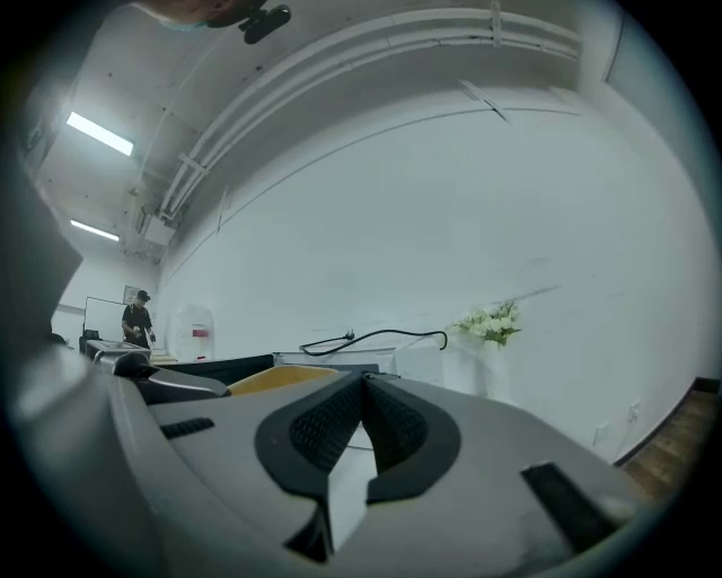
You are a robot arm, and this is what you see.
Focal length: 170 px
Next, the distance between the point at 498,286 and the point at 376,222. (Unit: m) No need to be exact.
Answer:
0.61 meters.
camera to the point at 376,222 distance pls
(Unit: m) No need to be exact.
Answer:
0.81 meters.
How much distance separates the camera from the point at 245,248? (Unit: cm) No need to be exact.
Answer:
123 centimeters.
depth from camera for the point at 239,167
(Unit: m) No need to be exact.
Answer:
1.80 meters.
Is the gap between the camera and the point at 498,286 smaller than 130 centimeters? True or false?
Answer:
True.
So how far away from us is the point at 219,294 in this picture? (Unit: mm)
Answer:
1299 millimeters.
